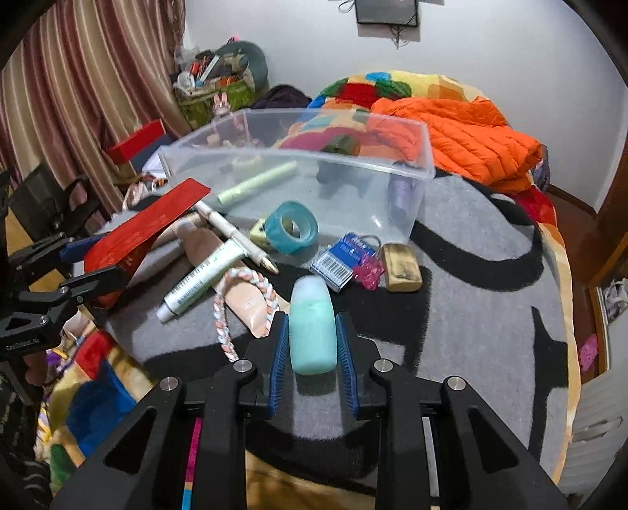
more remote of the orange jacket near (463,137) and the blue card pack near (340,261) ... The orange jacket.
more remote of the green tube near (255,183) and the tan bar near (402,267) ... The green tube.
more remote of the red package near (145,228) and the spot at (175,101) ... The spot at (175,101).
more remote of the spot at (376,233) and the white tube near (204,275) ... The spot at (376,233).
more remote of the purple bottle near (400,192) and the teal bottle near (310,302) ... The purple bottle.
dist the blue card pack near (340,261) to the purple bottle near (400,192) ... 6 centimetres.
